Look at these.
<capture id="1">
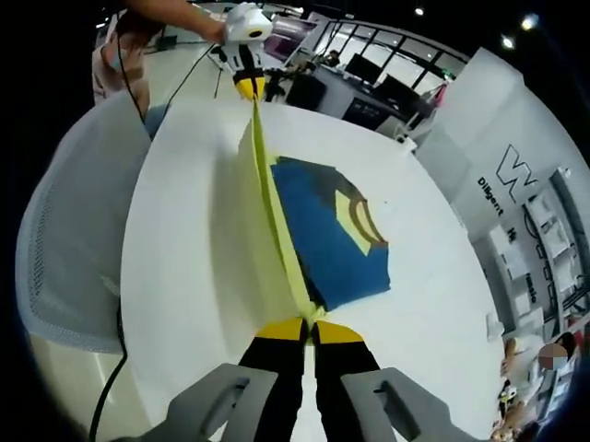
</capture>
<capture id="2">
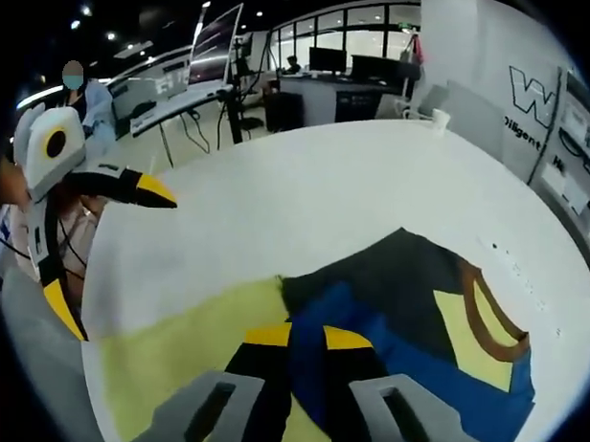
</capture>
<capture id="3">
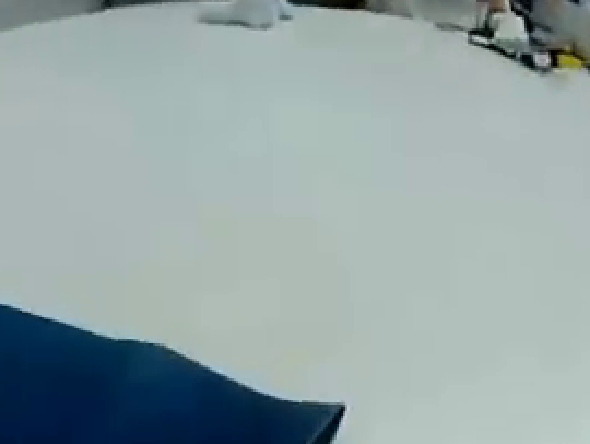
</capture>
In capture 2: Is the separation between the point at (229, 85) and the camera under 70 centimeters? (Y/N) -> Y
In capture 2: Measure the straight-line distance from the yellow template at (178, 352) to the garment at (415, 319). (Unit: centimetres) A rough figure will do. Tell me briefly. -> approx 21 centimeters
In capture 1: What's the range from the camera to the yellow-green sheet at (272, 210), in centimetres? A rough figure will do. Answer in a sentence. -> It's 16 centimeters away.
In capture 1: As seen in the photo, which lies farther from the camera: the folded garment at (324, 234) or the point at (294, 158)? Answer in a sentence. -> That would be the point at (294, 158).
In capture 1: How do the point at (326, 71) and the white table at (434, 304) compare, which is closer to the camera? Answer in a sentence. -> The white table at (434, 304) is nearer the lens.
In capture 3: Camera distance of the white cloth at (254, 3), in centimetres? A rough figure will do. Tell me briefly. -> 67 centimeters from the camera.
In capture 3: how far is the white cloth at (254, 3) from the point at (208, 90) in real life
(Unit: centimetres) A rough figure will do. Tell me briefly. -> Roughly 34 centimeters.
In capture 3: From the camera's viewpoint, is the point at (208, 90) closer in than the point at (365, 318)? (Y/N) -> N
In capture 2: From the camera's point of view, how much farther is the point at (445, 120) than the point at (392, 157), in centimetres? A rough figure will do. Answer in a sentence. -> My estimate is 15 centimeters.
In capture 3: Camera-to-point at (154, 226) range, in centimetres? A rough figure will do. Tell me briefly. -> Maybe 24 centimeters.
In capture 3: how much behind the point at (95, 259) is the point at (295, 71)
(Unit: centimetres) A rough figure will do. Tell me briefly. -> 27 centimeters behind.
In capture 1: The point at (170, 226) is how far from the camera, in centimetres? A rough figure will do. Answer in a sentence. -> The camera is 25 centimeters from the point at (170, 226).
